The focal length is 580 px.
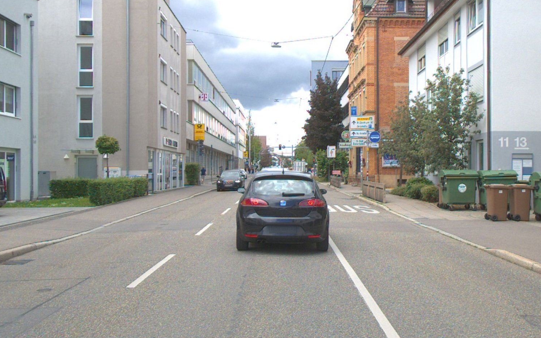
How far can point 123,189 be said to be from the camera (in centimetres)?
2631

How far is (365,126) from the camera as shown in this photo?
40.7 meters

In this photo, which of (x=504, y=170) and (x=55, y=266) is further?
(x=504, y=170)

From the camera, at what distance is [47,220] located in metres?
17.2

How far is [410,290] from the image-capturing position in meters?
7.47

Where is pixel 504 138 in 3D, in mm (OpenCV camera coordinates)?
(8868, -1117, 21713)

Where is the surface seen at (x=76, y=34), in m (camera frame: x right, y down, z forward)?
(-10.89, -7.22, 33.43)

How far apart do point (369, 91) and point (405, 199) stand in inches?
658

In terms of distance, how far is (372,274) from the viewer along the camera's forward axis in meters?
8.40

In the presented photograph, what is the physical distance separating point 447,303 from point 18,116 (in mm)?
24877

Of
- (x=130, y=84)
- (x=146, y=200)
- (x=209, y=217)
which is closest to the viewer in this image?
(x=209, y=217)

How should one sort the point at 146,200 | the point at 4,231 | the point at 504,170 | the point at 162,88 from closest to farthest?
the point at 4,231
the point at 504,170
the point at 146,200
the point at 162,88

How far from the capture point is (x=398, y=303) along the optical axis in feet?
22.0

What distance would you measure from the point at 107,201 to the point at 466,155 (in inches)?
583

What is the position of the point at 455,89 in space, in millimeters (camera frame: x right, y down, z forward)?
(7181, -2933, 22366)

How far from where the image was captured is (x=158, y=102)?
35824 mm

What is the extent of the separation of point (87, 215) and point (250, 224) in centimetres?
1057

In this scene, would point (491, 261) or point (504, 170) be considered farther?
point (504, 170)

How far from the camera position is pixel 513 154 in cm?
2169

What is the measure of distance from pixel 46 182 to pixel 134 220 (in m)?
14.1

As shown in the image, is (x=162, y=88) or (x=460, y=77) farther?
(x=162, y=88)

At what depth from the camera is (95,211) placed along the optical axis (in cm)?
2068

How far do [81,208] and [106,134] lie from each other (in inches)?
470
